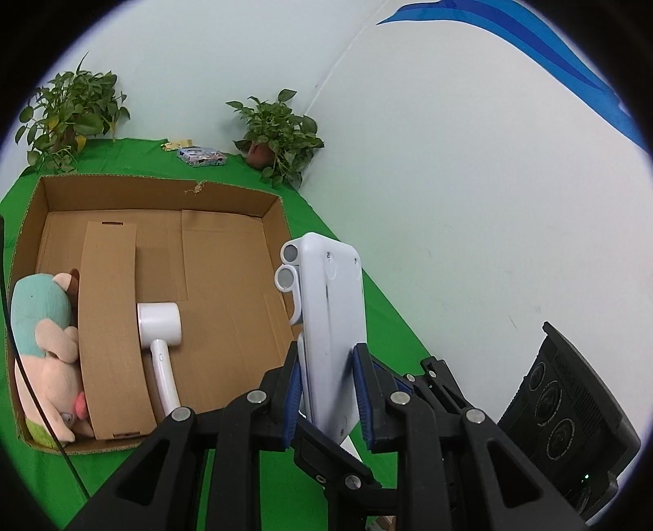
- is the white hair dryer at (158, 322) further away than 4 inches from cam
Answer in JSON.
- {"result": true}
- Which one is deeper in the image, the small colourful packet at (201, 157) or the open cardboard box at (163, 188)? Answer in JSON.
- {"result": "small colourful packet"}
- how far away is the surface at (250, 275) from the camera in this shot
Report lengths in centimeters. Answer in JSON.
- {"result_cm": 43.6}
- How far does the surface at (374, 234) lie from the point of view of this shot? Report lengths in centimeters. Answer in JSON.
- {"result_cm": 86.1}
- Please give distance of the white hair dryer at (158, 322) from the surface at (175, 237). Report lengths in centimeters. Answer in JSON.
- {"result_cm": 17.7}
